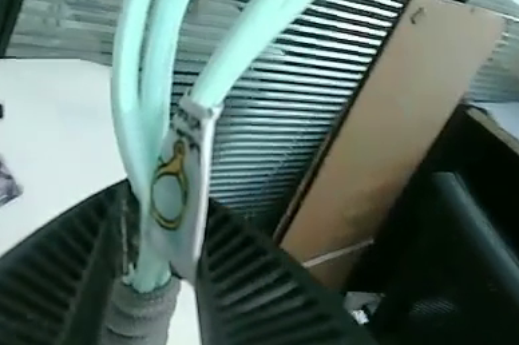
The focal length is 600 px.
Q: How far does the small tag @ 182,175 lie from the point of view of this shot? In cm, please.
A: 11.5
